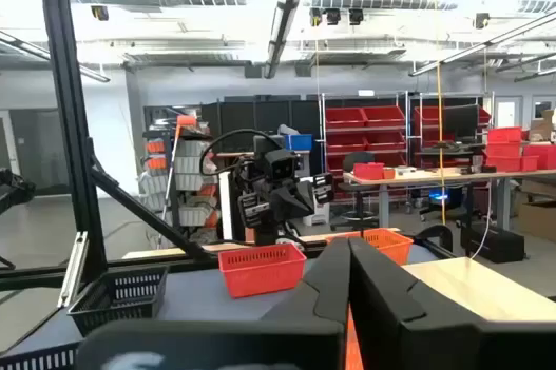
### How much is the width of the red basket at pixel <263, 269>, in millimeters? Just the number.
135

### From this vantage point, how far off is the orange basket at pixel <394, 248>, in millimeters? Just the number.
664

### What is the distance between the camera and the red basket at pixel <263, 269>, in millimeters? Just the number.
583

### Estimate the true distance between the black basket at pixel <125, 295> and the red basket at pixel <263, 269>. (Unit: millimeters) Just the number.
246

